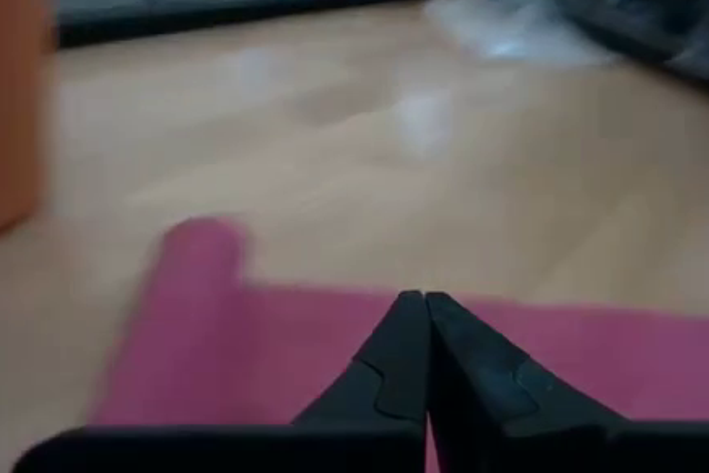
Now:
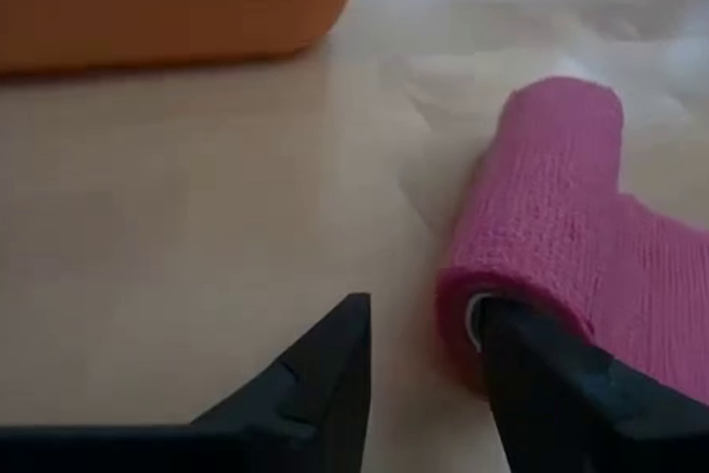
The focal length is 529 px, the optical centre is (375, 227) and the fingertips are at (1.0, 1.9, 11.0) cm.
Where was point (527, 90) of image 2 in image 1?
[173, 231]
